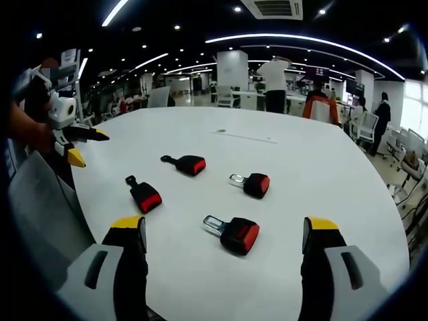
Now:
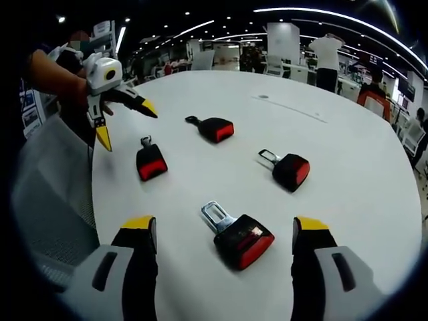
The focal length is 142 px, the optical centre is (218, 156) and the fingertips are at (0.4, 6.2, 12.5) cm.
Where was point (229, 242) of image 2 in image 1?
[230, 236]
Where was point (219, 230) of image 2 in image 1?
[220, 232]
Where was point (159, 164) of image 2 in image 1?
[156, 198]
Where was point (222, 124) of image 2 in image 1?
[196, 160]
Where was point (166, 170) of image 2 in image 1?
[161, 202]
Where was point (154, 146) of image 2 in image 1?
[144, 184]
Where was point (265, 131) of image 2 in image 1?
[229, 160]
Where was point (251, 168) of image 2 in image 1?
[226, 189]
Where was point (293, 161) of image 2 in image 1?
[257, 178]
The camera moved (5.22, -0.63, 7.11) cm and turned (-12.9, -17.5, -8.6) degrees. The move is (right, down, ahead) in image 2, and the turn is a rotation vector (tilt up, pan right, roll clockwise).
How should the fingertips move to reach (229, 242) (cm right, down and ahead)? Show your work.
In image 1: (230, 236)
Lens distortion: large, but it mostly cancels out here
With the camera's turn undone = (230, 236) rotated by (12.9, 17.5, 8.6) degrees = (263, 205)
Disparity in y = 205 - 242 = -37 px
Pixels from centre = 205 - 156 = 49 px
Depth = (focal length * move down - pixels from centre * move ahead) / disparity = (142 * (-0.63) - 49 * 7.11) / (-37) = (-89.46 - 348.39) / (-37) = -437.85 / (-37) = 11.8 cm
Right of the camera ~ 1.1 cm
Down from the camera ~ 8.3 cm
Offset = (right, down, depth) - fingertips = (1.1, 8.3, 11.8) - (0.4, 6.2, 12.5) = (0.7, 2.1, -0.7) cm
Between the fingers? no
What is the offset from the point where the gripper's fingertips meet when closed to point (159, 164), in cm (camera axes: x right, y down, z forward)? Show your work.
In image 1: (156, 198)
Lens distortion: too large to triangulate
Depth ~ 22.9 cm
Right of the camera ~ -10.1 cm
Down from the camera ~ 1.5 cm
Offset = (right, down, depth) - fingertips = (-10.1, 1.5, 22.9) - (0.4, 6.2, 12.5) = (-10.5, -4.7, 10.4) cm
Between the fingers? no
